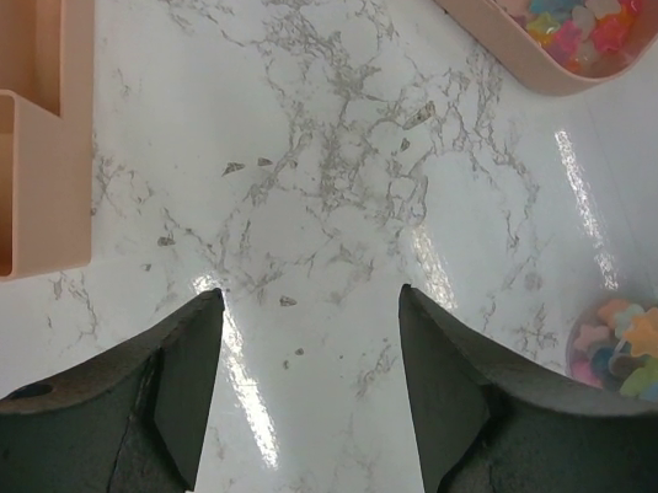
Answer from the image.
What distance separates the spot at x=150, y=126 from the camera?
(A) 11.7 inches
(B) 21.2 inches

(A)

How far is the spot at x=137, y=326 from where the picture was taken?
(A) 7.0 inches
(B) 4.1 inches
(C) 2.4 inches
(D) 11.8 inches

(D)

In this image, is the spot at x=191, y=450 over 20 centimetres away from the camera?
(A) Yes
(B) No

(B)

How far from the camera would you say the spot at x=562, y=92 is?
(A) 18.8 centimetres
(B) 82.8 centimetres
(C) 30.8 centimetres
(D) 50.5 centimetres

(C)

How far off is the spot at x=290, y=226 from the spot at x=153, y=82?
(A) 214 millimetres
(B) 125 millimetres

(B)

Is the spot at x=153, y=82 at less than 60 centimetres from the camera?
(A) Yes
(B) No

(A)

